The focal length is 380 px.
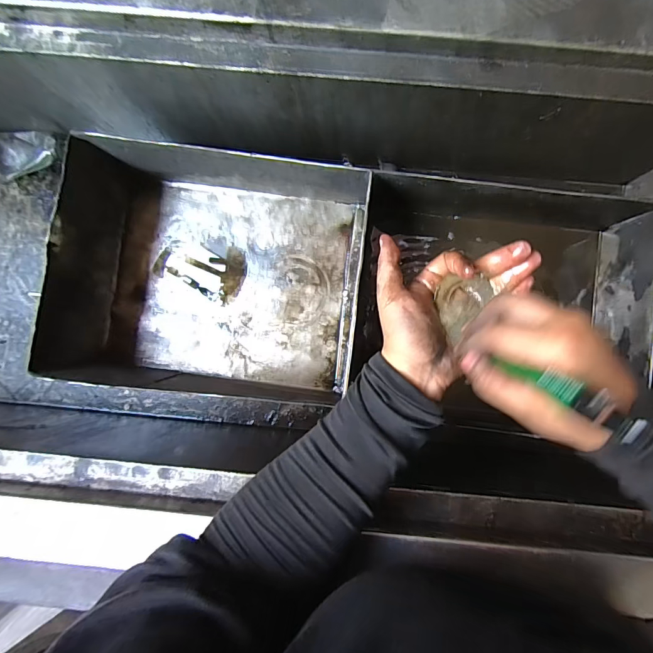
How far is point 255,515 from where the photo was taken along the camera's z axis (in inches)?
10.84

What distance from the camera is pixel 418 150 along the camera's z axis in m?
0.495

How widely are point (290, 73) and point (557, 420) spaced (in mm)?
384

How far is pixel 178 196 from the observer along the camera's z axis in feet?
1.835

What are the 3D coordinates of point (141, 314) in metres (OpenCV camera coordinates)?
(-0.254, -0.018, 0.565)

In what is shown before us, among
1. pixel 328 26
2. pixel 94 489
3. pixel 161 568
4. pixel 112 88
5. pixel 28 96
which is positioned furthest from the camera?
pixel 28 96

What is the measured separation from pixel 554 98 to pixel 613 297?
0.838 ft

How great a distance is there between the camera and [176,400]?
56.2 centimetres

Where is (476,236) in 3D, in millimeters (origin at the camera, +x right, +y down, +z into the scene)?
(210, -125, 511)

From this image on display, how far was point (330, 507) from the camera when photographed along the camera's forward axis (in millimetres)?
270

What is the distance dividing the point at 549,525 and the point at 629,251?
1.085ft

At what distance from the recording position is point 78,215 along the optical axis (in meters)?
0.481

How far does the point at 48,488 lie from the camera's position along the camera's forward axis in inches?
15.14

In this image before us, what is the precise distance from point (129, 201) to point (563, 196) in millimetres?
561

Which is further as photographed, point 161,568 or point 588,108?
point 588,108

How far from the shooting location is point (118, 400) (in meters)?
0.569

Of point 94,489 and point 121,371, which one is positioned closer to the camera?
point 94,489

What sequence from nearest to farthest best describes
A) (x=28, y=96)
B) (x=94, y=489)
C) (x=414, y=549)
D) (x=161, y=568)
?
(x=161, y=568)
(x=414, y=549)
(x=94, y=489)
(x=28, y=96)

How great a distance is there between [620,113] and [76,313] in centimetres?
65.5

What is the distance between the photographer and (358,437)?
27.7cm

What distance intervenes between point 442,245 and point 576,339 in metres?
0.335

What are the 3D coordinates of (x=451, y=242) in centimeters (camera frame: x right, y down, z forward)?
(17.7, -11.7, 51.7)

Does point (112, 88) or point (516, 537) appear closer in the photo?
point (516, 537)
